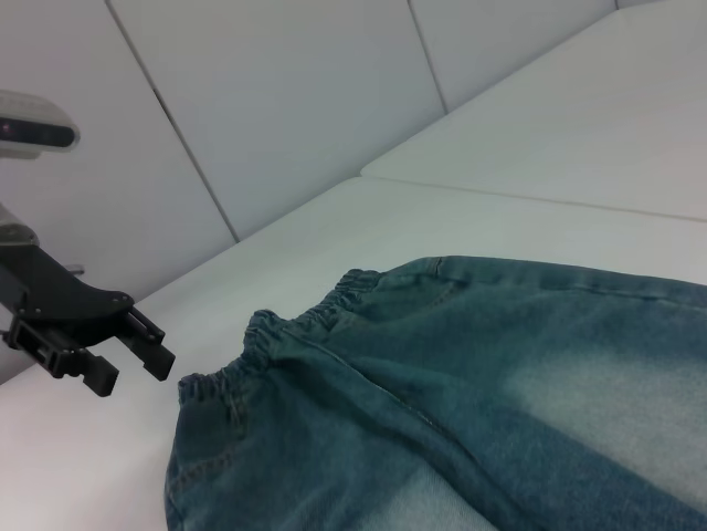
> Between the surface at column 233, row 164 and the surface at column 125, row 368, which is further from where the shot was taken?
A: the surface at column 125, row 368 B: the surface at column 233, row 164
B
> For the surface at column 491, row 372 and the surface at column 267, row 397, which is farther from the camera?
A: the surface at column 491, row 372 B: the surface at column 267, row 397
B
> How far is the surface at column 348, row 459 from me, looking through this camera?
A: 42.5cm B: 82.0cm
A
> The surface at column 118, row 40 and the surface at column 515, row 259: which one is nearer to the camera?
A: the surface at column 515, row 259 B: the surface at column 118, row 40
A
> How far is it from the surface at column 491, row 372 over to the surface at column 125, row 368?
A: 42.6cm B: 24.9cm
A
